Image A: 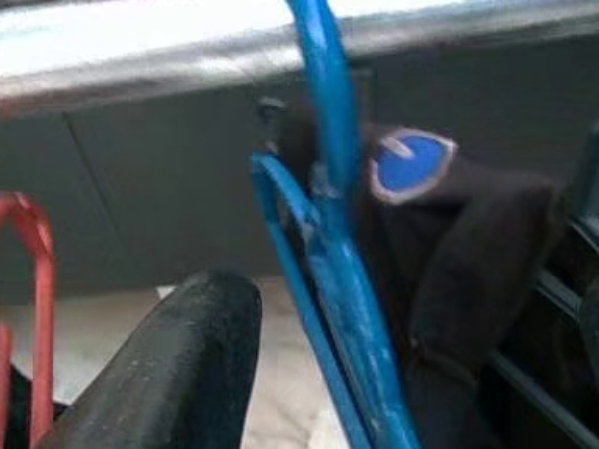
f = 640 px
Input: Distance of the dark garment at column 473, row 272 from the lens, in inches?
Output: 8.4 inches.
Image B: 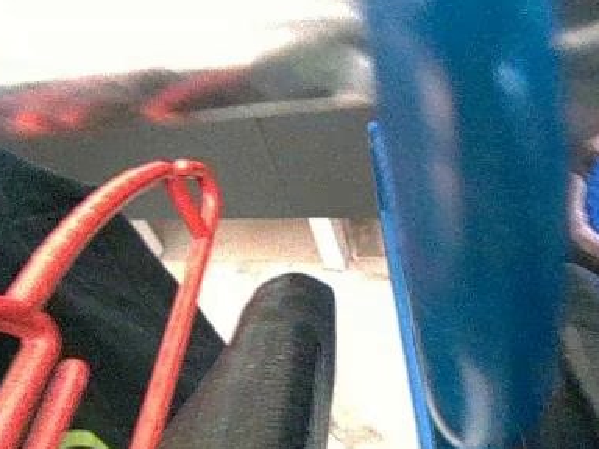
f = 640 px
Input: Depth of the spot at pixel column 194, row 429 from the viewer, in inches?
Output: 2.5 inches.
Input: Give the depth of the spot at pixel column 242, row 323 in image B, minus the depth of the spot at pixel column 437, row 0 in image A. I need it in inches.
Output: -2.2 inches.
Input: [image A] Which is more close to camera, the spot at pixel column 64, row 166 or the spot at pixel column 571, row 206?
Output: The spot at pixel column 571, row 206.
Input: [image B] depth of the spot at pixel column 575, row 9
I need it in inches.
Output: 2.6 inches.
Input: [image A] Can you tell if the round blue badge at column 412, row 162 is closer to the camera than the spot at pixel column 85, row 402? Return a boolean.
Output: False
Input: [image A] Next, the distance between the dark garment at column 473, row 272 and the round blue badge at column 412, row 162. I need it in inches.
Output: 2.0 inches.
